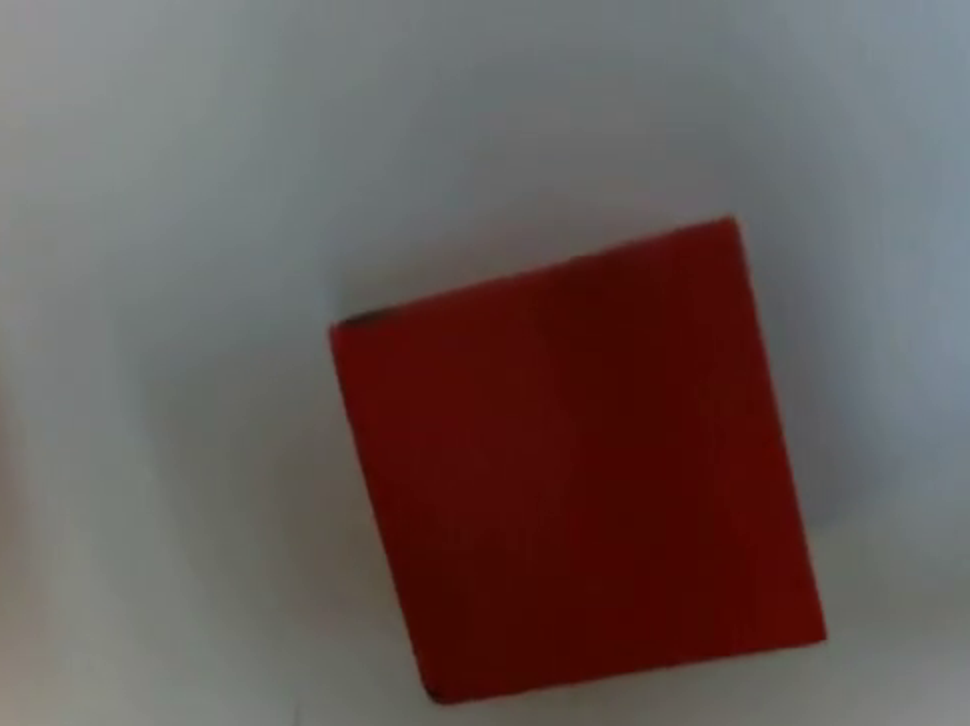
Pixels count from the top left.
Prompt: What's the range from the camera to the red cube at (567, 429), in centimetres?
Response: Depth: 14.3 centimetres.

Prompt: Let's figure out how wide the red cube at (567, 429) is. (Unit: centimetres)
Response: Maybe 4.8 centimetres.

